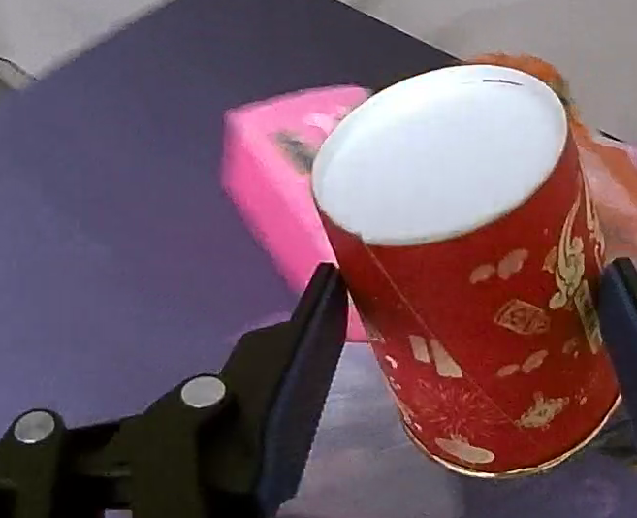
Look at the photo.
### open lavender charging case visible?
nope

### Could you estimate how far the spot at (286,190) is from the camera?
23.3cm

